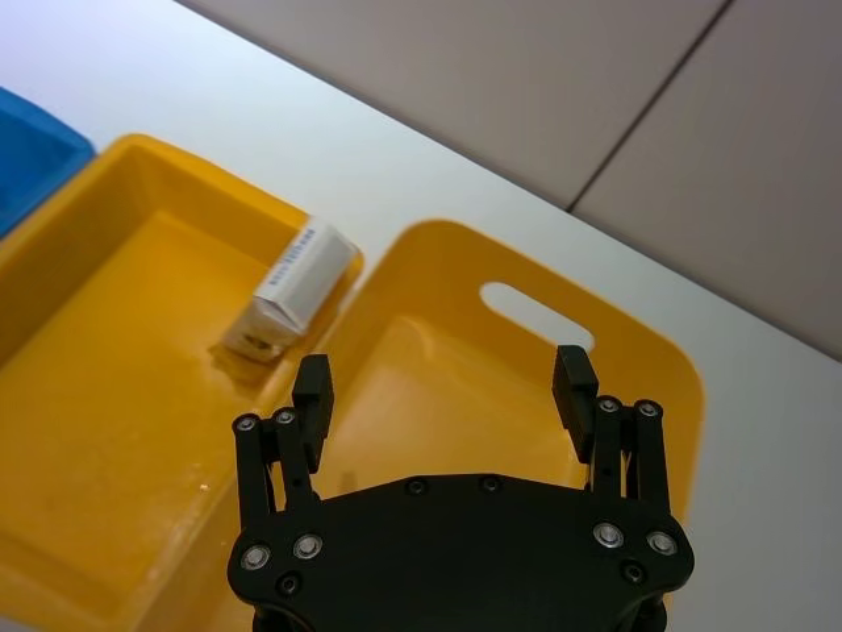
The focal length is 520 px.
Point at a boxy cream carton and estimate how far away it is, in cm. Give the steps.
Location: (303, 277)
Opposite edges: (265, 276), (316, 311)
Size in pixels = sqrt((316 - 265)^2 + (311 - 276)^2) = 62 px
Physical size: about 3.2 cm
Distance from the camera = focal length * physical size / size in pixels = 520 * 3.2 / 62 = 26.8 cm
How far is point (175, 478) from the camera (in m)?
0.314
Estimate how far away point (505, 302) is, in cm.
42.5
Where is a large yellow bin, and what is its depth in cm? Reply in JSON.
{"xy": [126, 277], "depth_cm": 35.7}
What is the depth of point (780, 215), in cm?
42.5
